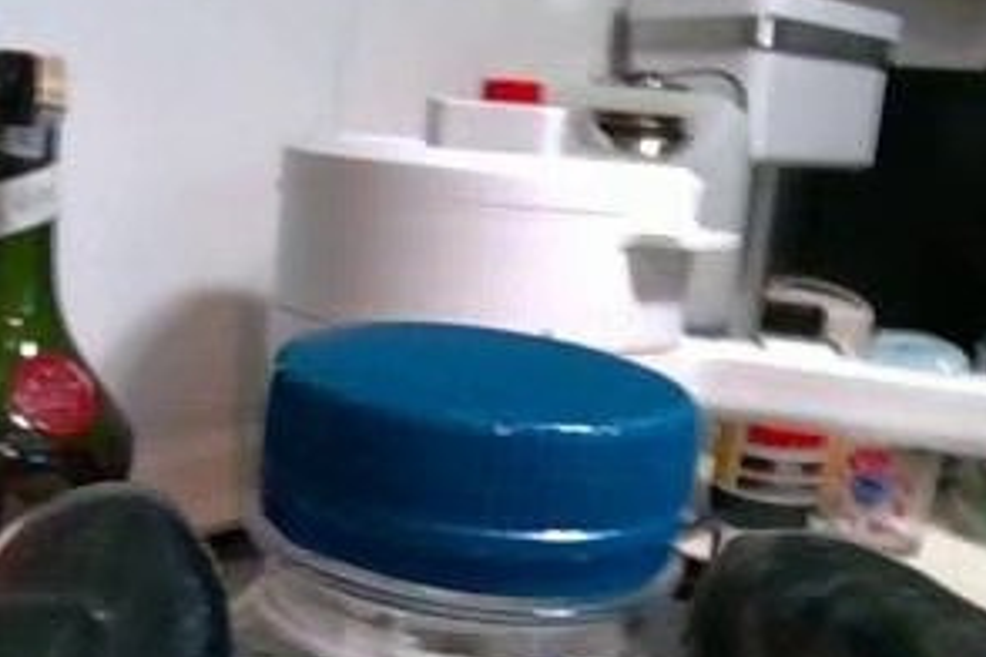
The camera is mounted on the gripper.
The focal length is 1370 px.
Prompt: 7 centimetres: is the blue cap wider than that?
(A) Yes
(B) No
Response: (B) No

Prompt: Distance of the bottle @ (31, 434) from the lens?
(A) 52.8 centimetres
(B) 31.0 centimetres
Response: (A) 52.8 centimetres

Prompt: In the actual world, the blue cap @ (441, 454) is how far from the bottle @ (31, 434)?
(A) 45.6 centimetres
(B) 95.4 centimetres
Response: (A) 45.6 centimetres

